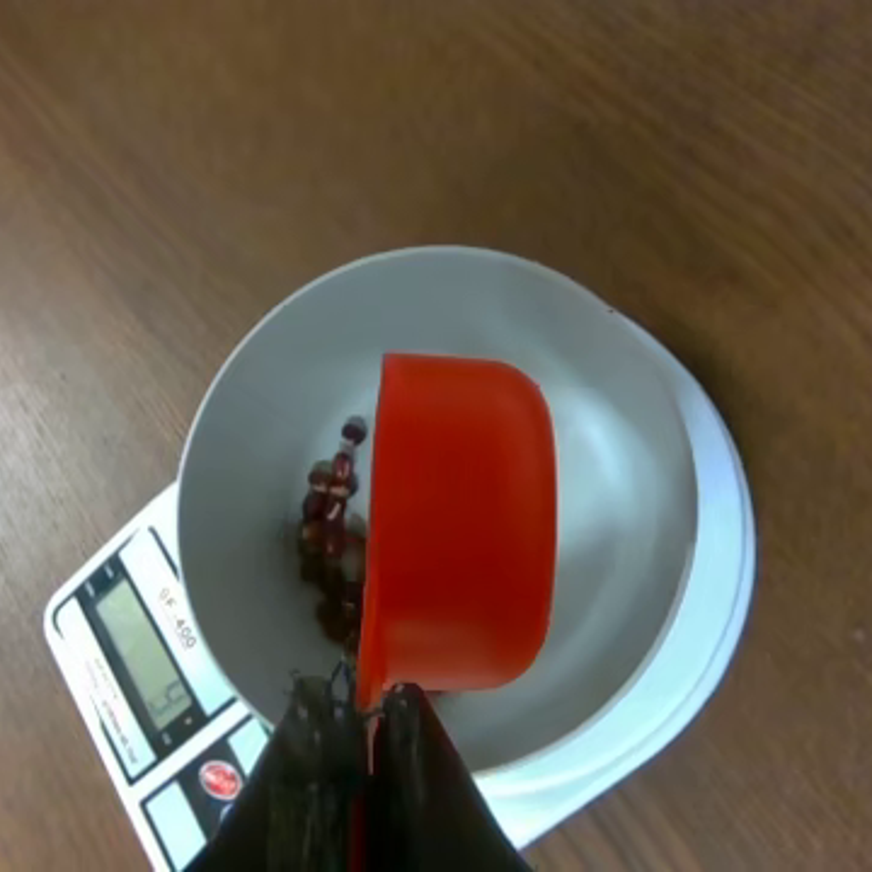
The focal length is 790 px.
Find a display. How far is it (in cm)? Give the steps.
Pixel: (129, 628)
Edge pixels: (112, 591), (175, 716)
Span in pixels = √((175 − 112)² + (716 − 591)²) = 140 px
True span ≈ 4.8 cm
Distance = focal length × true span ÷ span in pixels = 790 × 4.8 ÷ 140 = 27.1 cm
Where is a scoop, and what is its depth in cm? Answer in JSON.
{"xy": [463, 468], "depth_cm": 13.1}
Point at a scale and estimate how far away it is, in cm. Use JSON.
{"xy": [178, 735], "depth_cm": 25.2}
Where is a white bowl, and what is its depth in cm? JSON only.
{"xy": [446, 301], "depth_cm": 20.0}
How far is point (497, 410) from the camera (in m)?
0.137
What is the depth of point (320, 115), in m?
0.314
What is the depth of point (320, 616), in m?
0.211
